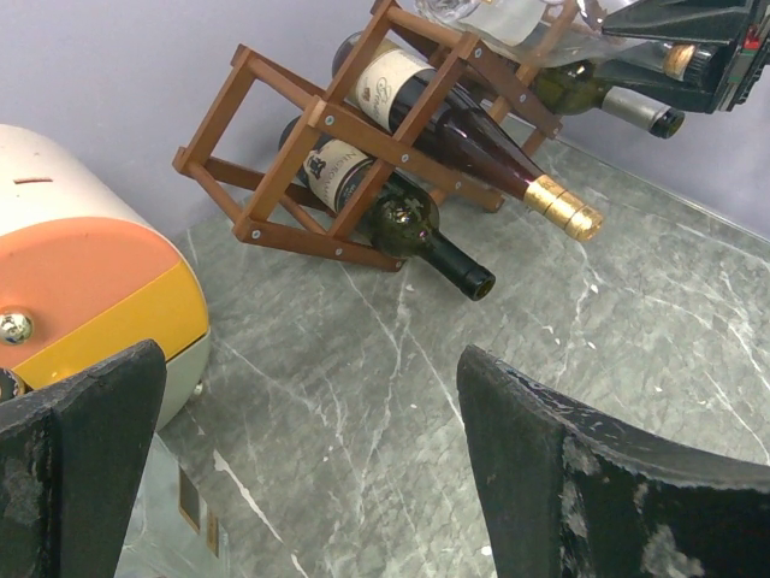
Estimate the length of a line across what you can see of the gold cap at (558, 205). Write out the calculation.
Real size ≈ 6.6 cm
Edges: (529, 185), (596, 232)
Apparent size = √((596 − 529)² + (232 − 185)²) = 82 px
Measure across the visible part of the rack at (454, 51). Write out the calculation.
Real size ≈ 26.5 cm
Edges: (231, 64), (461, 197)
Apparent size = √((461 − 231)² + (197 − 64)²) = 266 px
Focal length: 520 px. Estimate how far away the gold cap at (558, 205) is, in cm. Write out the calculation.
Distance from the camera = focal length × real size / apparent size = 520 × 6.6 / 82 = 41.9 cm
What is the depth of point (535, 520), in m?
0.093
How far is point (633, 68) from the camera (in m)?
0.374
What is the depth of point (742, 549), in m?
0.052
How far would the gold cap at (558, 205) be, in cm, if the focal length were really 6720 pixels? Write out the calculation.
Distance from the camera = focal length × real size / apparent size = 6720 × 6.6 / 82 = 540.9 cm
